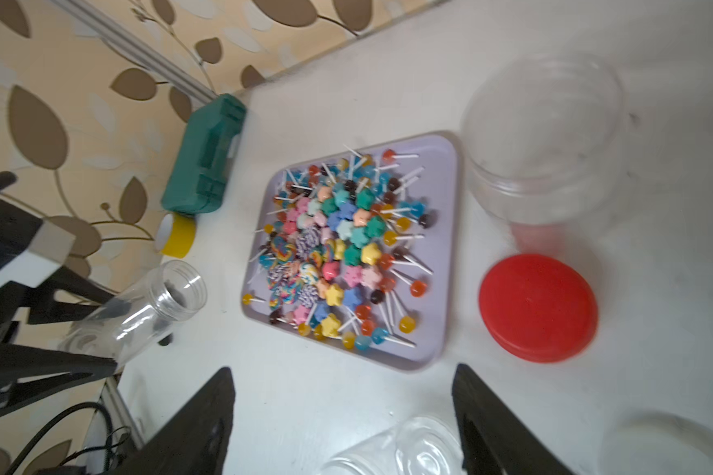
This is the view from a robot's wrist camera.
If the red lid slid sideways at a constant speed, which way, right or left, would get it out of the photo sooner? Answer: right
Seen from the wrist camera, if a straight sideways move brings the gripper against the red lid, which side of the red lid, right or left, gets touched? Answer: left
